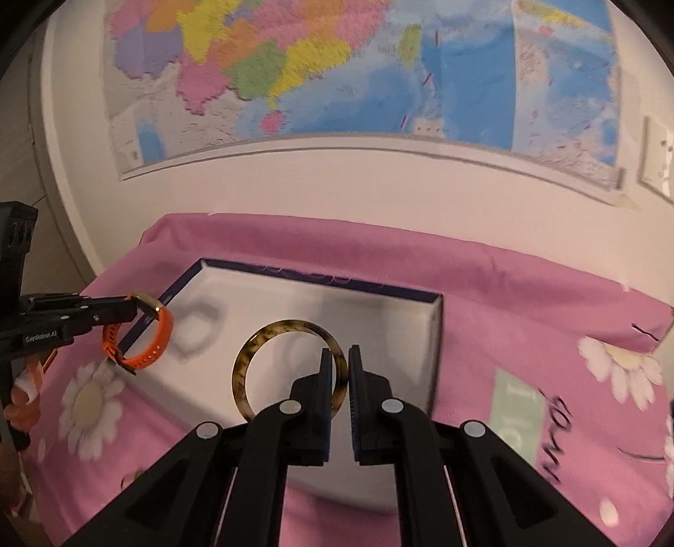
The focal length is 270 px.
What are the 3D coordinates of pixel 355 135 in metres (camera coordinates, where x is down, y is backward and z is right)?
(-0.155, -0.270, 0.020)

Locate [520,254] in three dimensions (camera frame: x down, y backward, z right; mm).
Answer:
(-26, -258, 215)

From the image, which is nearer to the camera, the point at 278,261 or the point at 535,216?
the point at 535,216

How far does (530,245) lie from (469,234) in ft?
0.26

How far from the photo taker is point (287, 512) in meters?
0.12

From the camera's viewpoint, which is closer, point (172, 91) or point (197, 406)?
point (197, 406)

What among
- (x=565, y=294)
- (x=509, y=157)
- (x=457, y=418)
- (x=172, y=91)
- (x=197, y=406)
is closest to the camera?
(x=457, y=418)

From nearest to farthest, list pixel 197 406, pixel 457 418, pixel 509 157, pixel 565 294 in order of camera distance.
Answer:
pixel 457 418 < pixel 197 406 < pixel 509 157 < pixel 565 294

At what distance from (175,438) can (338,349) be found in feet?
0.56

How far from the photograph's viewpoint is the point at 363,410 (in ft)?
0.23

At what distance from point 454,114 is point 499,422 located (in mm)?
283

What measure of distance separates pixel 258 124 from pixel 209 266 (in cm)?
20.0

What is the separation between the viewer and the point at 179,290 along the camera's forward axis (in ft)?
0.96

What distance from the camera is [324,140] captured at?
0.29 m

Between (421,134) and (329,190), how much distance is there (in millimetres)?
135

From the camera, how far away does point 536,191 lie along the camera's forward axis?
0.716ft

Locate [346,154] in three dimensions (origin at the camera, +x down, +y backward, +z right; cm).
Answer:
(-13.8, -28.8, 1.1)

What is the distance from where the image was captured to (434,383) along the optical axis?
170mm

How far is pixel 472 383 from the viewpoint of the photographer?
7.36 inches

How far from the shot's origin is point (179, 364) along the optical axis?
22.4 cm

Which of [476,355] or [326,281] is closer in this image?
[476,355]

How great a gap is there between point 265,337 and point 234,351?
0.382 ft

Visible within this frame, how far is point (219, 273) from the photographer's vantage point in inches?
12.72
